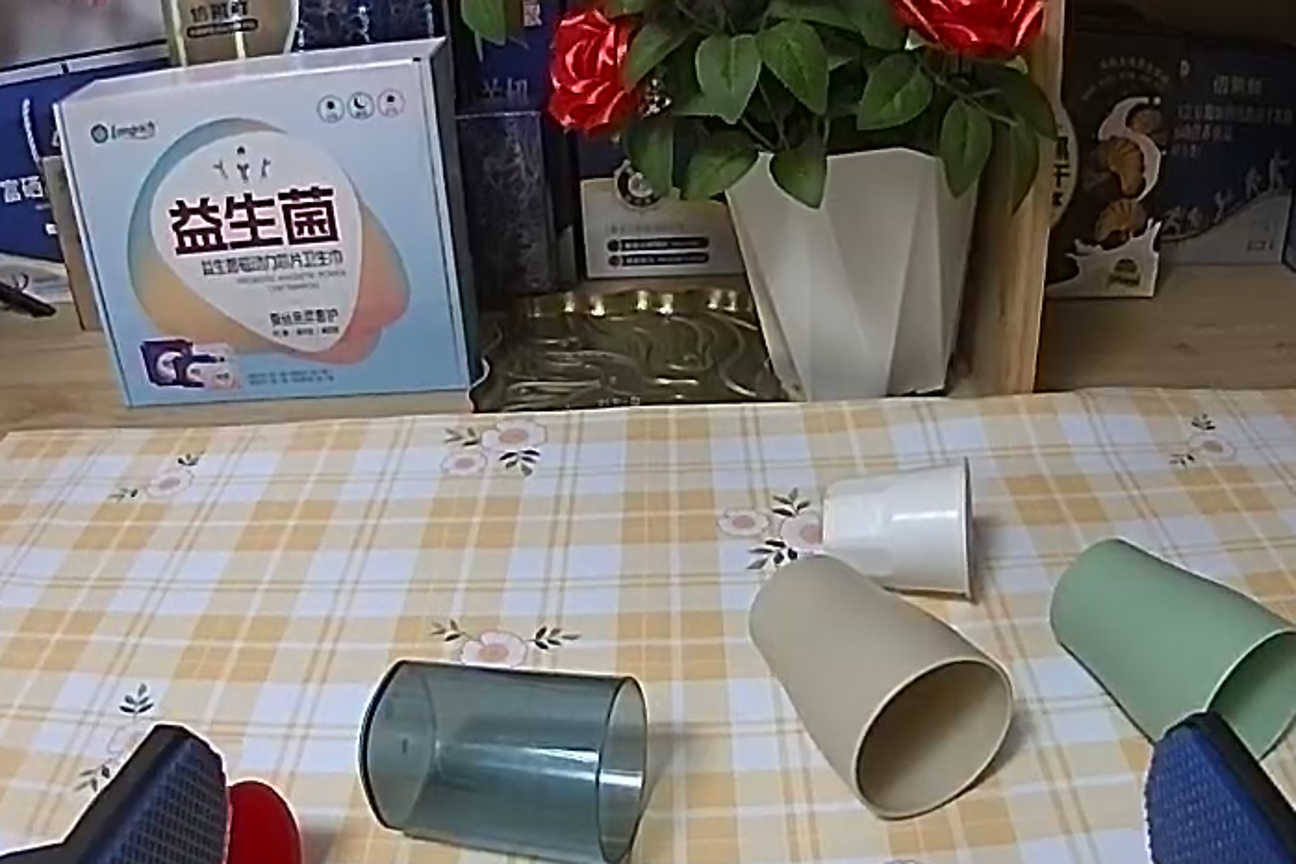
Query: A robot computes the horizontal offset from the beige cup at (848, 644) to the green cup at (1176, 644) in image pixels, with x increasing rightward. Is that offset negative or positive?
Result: Positive
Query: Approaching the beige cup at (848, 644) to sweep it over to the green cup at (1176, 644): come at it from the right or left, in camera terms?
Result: Left
